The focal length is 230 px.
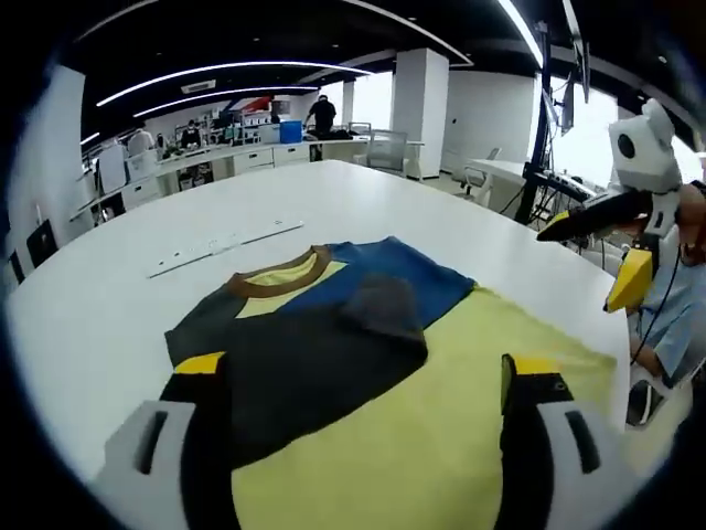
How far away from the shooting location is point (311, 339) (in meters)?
0.197

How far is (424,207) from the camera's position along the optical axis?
52.3 centimetres

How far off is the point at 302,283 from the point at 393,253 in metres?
0.134

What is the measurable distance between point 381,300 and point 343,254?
0.340 feet

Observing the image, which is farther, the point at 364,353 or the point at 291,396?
the point at 364,353

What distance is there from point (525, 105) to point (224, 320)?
5181mm

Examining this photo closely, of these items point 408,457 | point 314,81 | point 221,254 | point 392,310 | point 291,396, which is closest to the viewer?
point 408,457

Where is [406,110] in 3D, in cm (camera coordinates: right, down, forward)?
(83.4, -287.0, 381.0)

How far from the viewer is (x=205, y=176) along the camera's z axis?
12.030ft

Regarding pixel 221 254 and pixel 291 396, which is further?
pixel 221 254

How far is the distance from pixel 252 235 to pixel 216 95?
7083 mm

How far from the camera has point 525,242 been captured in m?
0.407

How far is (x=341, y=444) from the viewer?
0.121 metres

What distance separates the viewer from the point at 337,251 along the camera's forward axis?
0.331 metres

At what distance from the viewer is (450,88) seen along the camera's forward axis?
3900 millimetres

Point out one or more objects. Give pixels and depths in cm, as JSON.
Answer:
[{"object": "garment", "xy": [364, 364], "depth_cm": 17.8}, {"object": "thin white strip", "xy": [227, 245], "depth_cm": 33.8}]

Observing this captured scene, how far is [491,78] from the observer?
10.256ft

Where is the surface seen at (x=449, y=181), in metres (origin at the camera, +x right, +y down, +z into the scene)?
(1.721, -1.550, 4.265)
